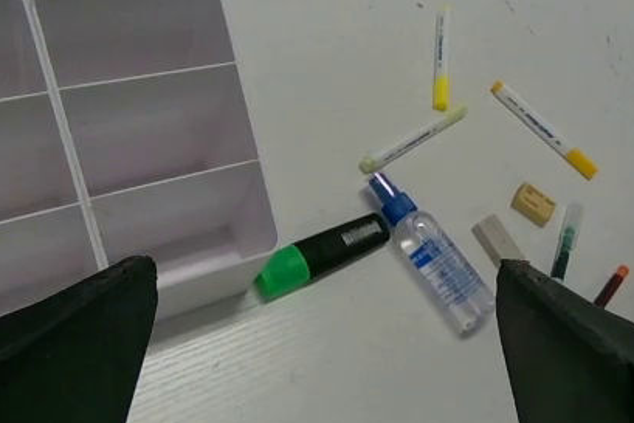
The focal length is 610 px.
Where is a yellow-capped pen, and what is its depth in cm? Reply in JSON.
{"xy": [441, 73], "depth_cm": 54.4}
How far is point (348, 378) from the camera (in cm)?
39.5
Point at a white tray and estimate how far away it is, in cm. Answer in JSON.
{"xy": [62, 135], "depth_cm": 28.8}
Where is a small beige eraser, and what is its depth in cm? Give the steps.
Pixel: (530, 200)
Opposite edges: (517, 193), (550, 215)
Span in pixels = √((550 − 517)² + (215 − 193)²) = 40 px
Actual span ≈ 3.4 cm
Depth = focal length × actual span ÷ span in pixels = 610 × 3.4 ÷ 40 = 51.9 cm
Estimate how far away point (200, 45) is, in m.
0.363
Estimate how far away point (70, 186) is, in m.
0.305
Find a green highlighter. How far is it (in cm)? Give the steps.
Pixel: (330, 250)
Opposite edges: (312, 235), (330, 271)
Span in pixels = √((330 − 312)² + (271 − 235)²) = 40 px
Actual span ≈ 2.7 cm
Depth = focal length × actual span ÷ span in pixels = 610 × 2.7 ÷ 40 = 41.2 cm
